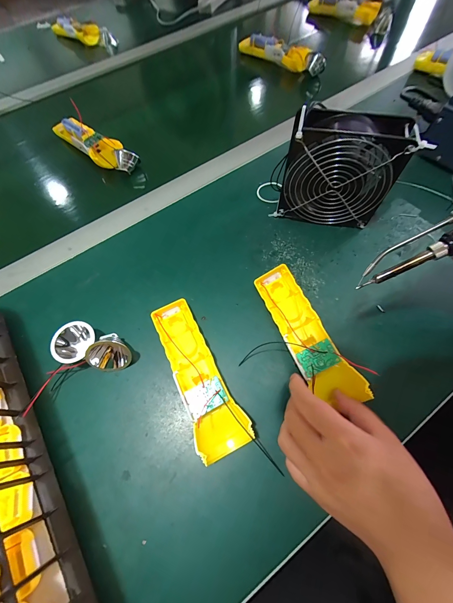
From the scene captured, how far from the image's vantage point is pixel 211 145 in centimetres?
108.9

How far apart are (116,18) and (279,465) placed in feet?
3.842

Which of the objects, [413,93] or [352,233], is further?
[413,93]

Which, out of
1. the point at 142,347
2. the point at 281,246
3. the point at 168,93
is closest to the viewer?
the point at 142,347

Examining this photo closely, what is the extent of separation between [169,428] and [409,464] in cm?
20.6

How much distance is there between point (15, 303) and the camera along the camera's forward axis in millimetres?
323

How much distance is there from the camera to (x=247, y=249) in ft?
1.136

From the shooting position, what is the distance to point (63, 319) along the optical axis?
317 millimetres

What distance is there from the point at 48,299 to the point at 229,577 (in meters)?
0.343

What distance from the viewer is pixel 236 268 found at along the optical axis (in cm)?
33.3

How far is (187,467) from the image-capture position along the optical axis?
251 millimetres

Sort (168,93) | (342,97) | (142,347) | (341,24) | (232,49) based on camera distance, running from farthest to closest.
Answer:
(168,93)
(232,49)
(341,24)
(342,97)
(142,347)

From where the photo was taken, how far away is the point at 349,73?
2.301 feet

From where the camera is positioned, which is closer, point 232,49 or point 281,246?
point 281,246

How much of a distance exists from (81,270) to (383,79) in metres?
0.616

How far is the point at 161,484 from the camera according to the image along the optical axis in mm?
244

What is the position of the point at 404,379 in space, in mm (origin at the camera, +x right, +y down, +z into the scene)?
(180, 78, 262)

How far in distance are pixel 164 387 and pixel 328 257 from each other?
0.841ft

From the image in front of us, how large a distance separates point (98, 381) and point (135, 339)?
0.059 meters

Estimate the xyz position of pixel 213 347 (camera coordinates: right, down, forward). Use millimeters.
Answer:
(-14, 53, 295)

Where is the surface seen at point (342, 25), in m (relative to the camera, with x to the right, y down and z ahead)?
(0.276, -0.658, 0.616)

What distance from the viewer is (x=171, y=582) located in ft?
0.692

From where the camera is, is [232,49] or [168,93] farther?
[168,93]
